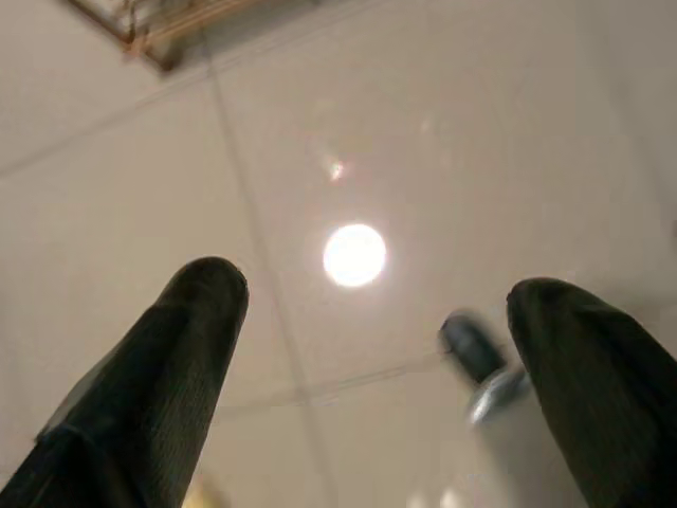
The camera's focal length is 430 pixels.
<question>What is the range offset of pixel 92,295 behind pixel 434,362?
(1) 188 millimetres (2) 388 millimetres</question>
<answer>1</answer>
<question>What is the true 3D distance from pixel 92,295 to pixel 572,293?
(1) 924 millimetres (2) 656 millimetres (3) 1301 millimetres (4) 466 millimetres</question>
<answer>1</answer>
<question>Estimate depth: pixel 572,293.
(1) 40 millimetres (2) 87 millimetres (3) 59 millimetres</question>
<answer>2</answer>
